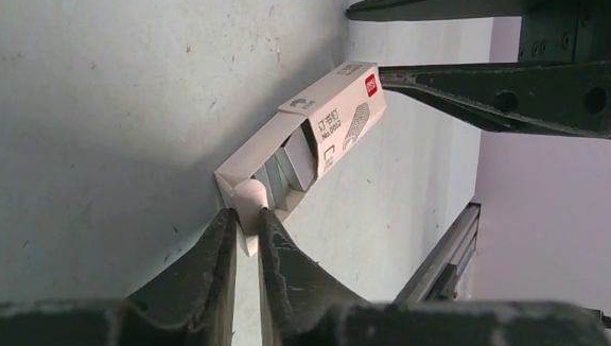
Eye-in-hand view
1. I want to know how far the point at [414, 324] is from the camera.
The point at [414, 324] sits about 34 millimetres away.
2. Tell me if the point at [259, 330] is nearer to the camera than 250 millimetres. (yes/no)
yes
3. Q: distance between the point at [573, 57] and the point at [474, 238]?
Around 603 millimetres, point to point.
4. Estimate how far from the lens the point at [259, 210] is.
It's roughly 148 millimetres from the lens.
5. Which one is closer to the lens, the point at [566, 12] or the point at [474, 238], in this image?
The point at [566, 12] is the nearer one.
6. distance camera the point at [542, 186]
I'd estimate 706 millimetres.
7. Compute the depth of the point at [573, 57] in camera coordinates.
That's 179 millimetres.
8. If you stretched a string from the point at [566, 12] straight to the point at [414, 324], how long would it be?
Best guess: 189 millimetres.
